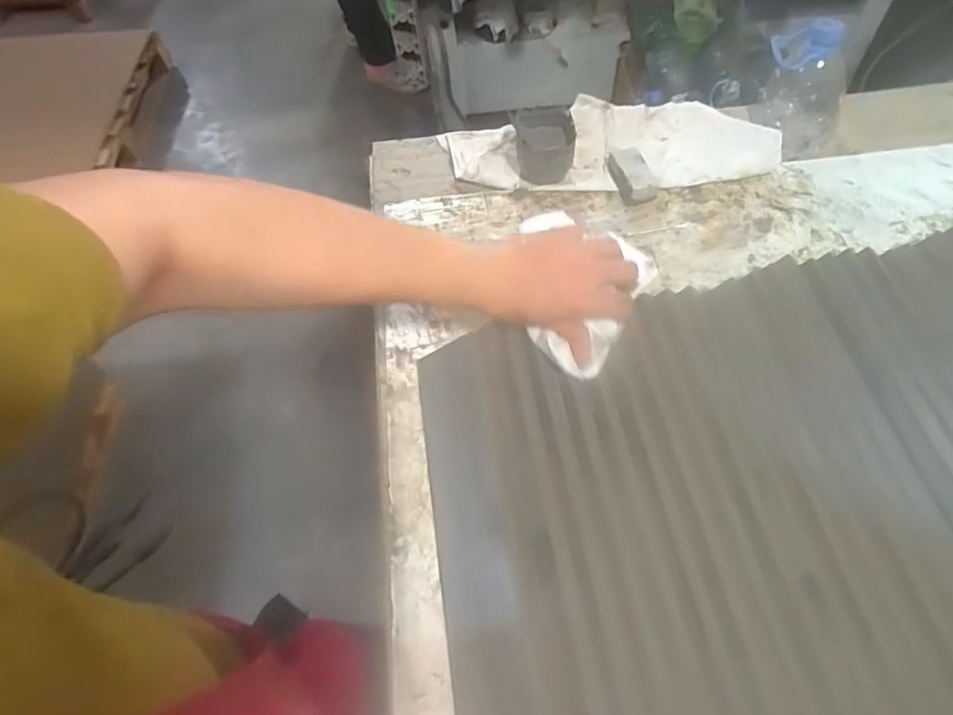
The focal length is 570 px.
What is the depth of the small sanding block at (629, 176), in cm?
63.0
